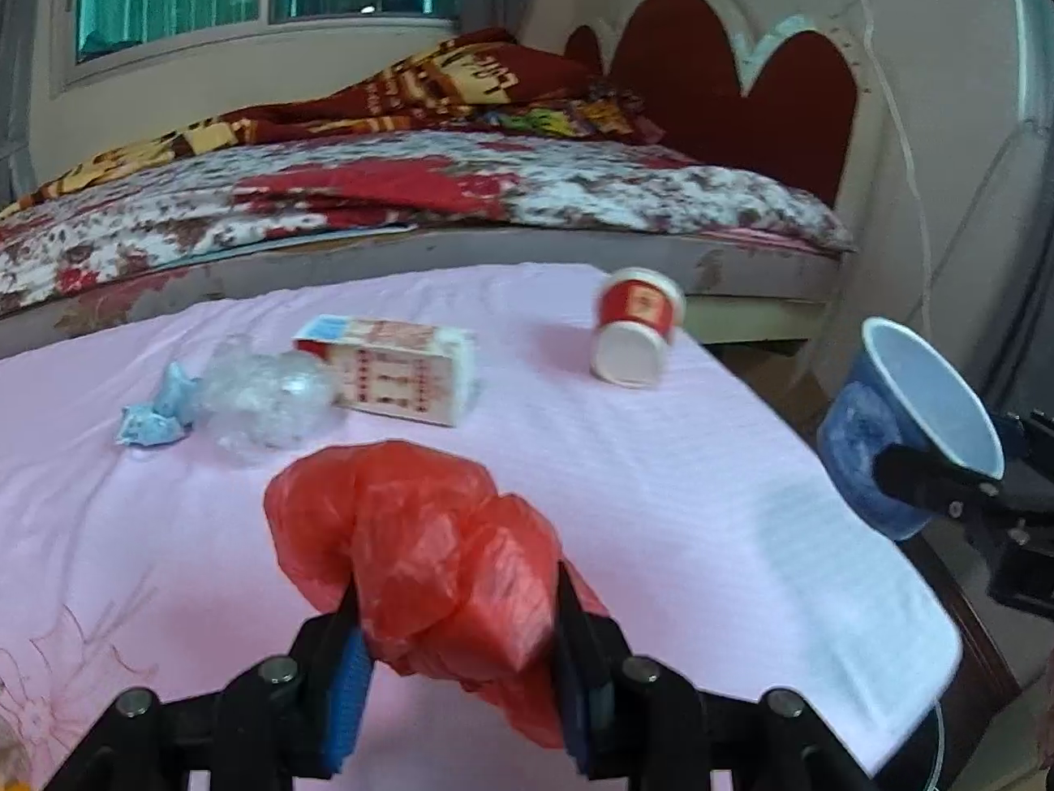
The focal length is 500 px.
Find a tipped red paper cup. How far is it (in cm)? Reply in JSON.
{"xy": [635, 327], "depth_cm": 31.4}
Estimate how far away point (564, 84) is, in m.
1.078
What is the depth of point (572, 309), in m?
0.441
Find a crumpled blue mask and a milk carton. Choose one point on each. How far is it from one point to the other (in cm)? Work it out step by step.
Crumpled blue mask: pixel (152, 417), depth ≈ 27.4 cm
Milk carton: pixel (400, 376), depth ≈ 29.5 cm
Difference in the image plane ≈ 16.1 cm
Depth difference = 29.5 − 27.4 = 2.1 cm
Total distance = √(difference in the image plane² + depth difference²) = √(16.1² + 2.1²) = 16.2 cm
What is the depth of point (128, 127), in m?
1.253
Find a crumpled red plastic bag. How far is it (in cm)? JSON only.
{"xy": [424, 538], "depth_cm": 9.5}
